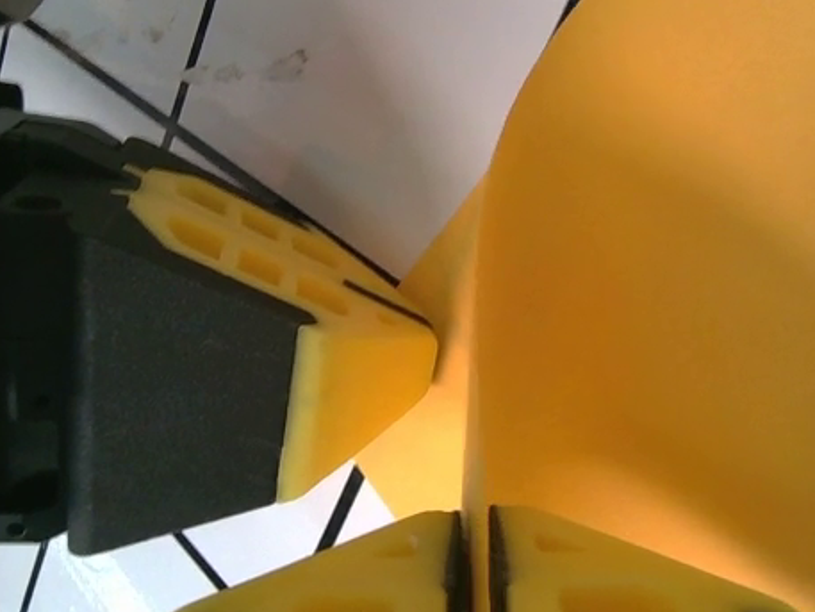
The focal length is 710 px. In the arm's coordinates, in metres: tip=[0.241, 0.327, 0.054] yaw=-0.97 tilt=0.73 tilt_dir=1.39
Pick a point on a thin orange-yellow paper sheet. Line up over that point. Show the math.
Thin orange-yellow paper sheet: at (753, 309)
Going straight down, the gripper lands at: (592, 482)
Error right in the picture ≈ 0.028 m
Error up in the picture ≈ 0.030 m
Picture right, in the arm's axes = (cos(yaw), sin(yaw)) = (cos(-0.97), sin(-0.97)) = (0.565, -0.825)
Picture up, in the arm's axes = (-sin(yaw), cos(yaw)) = (0.825, 0.565)
Move = error right × picture right + error up × picture up = 0.028 × (0.565, -0.825) + 0.030 × (0.825, 0.565) = (0.041, -0.006) m
New position = tip + move = (0.241, 0.327) + (0.041, -0.006) = (0.282, 0.321) m
Distance to move = √(0.041² + (-0.006)²) = 0.041 m
Lined up to begin with (within 0.02 m)? 0.041 ≥ 0.02, so no
